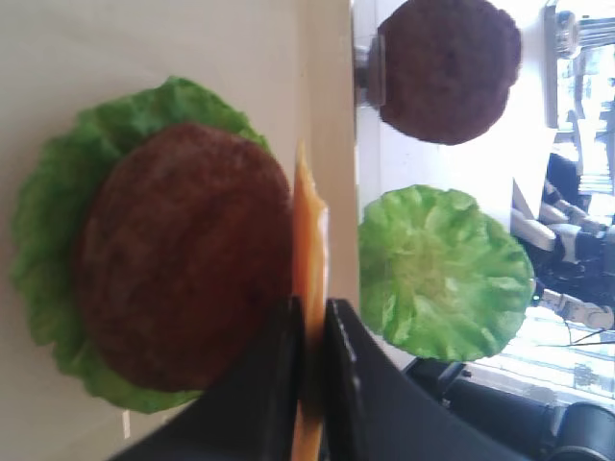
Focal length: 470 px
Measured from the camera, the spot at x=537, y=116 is 105.6 centimeters away.
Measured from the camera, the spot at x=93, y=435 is 17.4 centimeters away.
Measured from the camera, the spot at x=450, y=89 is 27.5 centimeters away.
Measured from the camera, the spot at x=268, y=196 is 17.2 centimeters away.
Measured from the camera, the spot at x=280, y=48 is 24.0 centimeters away.
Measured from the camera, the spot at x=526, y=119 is 97.8 centimeters away.
